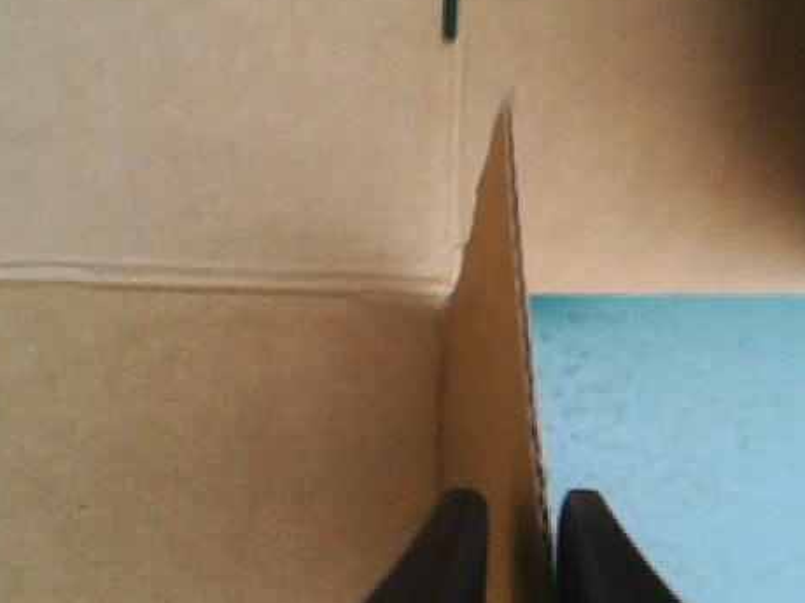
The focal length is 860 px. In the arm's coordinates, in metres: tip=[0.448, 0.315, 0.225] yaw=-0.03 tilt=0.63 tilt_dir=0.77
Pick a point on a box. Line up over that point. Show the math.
Box: pixel (200, 434)
Going straight down, the gripper lands at: (305, 471)
Gap right in the picture ≈ -0.026 m
Gap up in the picture ≈ 0.010 m
Picture right, in the arm's axes = (cos(yaw), sin(yaw)) = (cos(-0.03), sin(-0.03)) = (1.000, -0.030)
Picture up, in the arm's axes = (-sin(yaw), cos(yaw)) = (0.030, 1.000)
Move = gap right * picture right + gap up * picture up = -0.026 * (1.000, -0.030) + 0.010 * (0.030, 1.000) = (-0.026, 0.011) m
Goal = tip + move = (0.448, 0.315) + (-0.026, 0.011) = (0.422, 0.326) m
Length of the move = sqrt((-0.026)^2 + 0.011^2) = 0.028 m
Lined up to begin with (within 0.02 m)? 0.028 >= 0.02, so no
